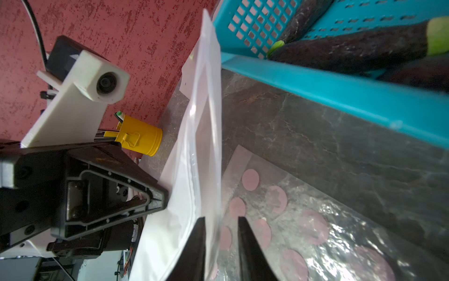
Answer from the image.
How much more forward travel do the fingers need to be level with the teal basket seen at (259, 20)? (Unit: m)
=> 0.192 m.
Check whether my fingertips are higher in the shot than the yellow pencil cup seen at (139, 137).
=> No.
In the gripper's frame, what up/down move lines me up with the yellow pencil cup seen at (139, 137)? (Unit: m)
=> Down by 0.115 m.
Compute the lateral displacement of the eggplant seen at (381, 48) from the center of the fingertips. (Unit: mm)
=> Right by 131 mm.
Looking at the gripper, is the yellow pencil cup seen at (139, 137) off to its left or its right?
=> Left.
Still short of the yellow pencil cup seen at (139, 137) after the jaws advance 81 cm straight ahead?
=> No.
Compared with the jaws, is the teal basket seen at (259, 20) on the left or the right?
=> Right.
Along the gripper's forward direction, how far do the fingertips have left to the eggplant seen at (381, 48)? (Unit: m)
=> 0.085 m.
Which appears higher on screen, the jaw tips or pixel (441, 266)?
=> The jaw tips.
